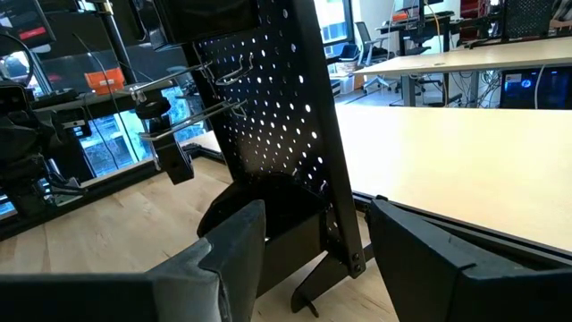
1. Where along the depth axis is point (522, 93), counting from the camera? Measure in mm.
2005 millimeters
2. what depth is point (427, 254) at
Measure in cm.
6.7 centimeters
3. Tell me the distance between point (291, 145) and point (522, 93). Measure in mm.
2408 millimeters
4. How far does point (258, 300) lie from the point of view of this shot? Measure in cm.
30.8 centimeters
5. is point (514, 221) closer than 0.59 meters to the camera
yes
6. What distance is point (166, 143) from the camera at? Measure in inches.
13.4 inches
